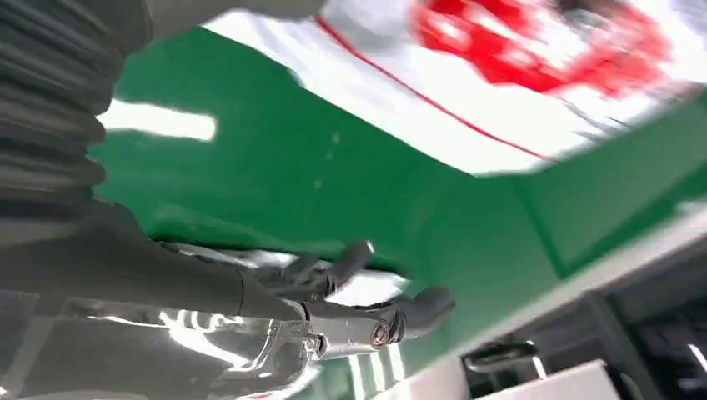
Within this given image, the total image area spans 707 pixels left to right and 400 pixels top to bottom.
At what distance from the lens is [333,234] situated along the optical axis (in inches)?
14.28

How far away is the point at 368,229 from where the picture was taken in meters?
0.37

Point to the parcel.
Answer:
(499, 76)

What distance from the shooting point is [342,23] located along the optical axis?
18.4 centimetres

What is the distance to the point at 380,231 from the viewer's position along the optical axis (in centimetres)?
37.2

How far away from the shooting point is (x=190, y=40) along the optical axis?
18.0 centimetres

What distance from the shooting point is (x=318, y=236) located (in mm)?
360

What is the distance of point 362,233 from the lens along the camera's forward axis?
0.37m
